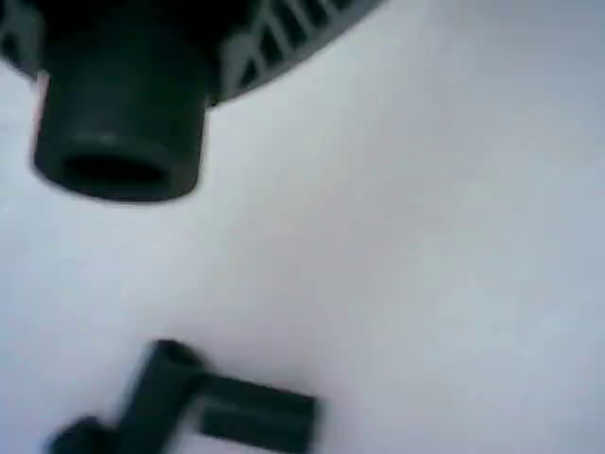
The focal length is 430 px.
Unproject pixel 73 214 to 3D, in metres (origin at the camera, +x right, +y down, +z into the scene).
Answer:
(-0.155, -0.008, 0.276)

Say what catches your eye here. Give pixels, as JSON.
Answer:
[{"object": "sleeves", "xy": [209, 408]}, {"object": "black sleeve", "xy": [118, 132]}]

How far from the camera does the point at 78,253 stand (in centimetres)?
26.8

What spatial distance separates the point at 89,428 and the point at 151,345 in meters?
0.052

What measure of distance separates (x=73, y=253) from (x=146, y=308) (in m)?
0.059

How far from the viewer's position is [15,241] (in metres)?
0.266

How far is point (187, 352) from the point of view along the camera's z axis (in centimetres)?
25.6

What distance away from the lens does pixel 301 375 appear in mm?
261

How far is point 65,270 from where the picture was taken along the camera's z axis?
0.866 ft

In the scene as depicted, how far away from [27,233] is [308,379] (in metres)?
0.198

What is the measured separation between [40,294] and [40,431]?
77 mm

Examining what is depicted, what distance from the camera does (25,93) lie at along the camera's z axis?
29.8cm

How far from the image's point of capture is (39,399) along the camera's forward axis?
241 millimetres

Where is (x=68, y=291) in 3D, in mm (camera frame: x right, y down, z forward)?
(-149, 39, 260)

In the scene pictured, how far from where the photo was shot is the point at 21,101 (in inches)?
11.65
